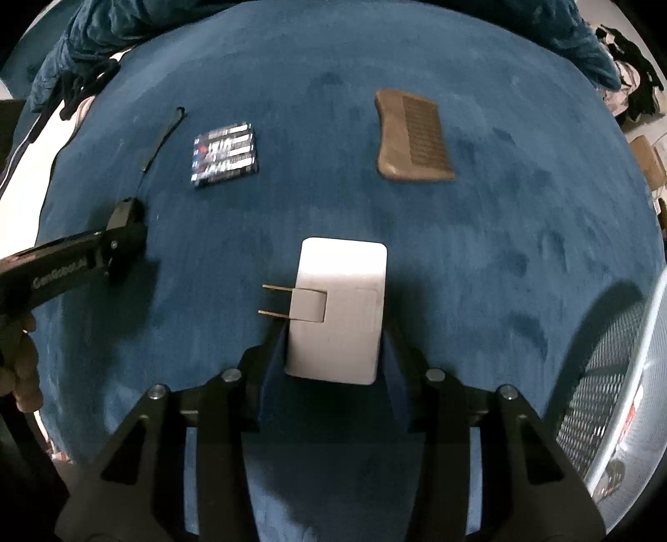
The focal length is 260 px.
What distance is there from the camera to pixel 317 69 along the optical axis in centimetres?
19.4

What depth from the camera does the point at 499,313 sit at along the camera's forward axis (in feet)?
0.43

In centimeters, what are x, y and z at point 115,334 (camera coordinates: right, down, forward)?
(-16.1, 5.1, 13.8)

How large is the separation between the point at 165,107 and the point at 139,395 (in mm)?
276

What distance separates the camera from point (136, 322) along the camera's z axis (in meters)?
0.14

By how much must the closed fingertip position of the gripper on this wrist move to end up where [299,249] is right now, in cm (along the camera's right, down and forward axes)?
(-1.8, -4.7, 1.9)

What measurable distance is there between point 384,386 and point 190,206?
17.1 cm

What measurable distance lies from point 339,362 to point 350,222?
0.08 metres

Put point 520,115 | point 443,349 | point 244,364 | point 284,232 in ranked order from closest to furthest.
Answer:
point 244,364 → point 443,349 → point 284,232 → point 520,115

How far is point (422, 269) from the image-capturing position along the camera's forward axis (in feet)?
0.46

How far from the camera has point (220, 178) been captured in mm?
158

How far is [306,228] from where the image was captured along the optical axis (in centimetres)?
15.2

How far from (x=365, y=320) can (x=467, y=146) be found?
0.16 meters

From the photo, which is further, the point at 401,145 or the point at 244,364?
the point at 401,145

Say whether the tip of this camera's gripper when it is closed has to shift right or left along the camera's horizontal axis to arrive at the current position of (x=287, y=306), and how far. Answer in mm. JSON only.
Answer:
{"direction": "left", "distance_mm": 25}

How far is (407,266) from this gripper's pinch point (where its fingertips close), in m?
0.06

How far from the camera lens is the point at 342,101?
7.07 inches

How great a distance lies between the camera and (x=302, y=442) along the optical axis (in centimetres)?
12.0

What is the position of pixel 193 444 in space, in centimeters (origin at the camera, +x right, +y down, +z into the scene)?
(-8.4, 11.0, 11.4)

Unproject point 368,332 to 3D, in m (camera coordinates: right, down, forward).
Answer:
(0.016, 0.027, 0.101)

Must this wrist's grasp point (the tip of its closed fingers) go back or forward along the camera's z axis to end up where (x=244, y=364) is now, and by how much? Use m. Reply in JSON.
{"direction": "back", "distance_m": 0.046}

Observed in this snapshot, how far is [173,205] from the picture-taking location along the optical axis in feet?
0.53

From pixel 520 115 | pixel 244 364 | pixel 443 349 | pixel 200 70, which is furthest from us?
pixel 200 70

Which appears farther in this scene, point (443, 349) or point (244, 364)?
point (443, 349)

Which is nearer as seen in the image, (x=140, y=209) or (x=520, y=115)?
(x=140, y=209)

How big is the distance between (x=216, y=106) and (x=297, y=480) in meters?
0.30

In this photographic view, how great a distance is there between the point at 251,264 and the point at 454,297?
4.75 inches
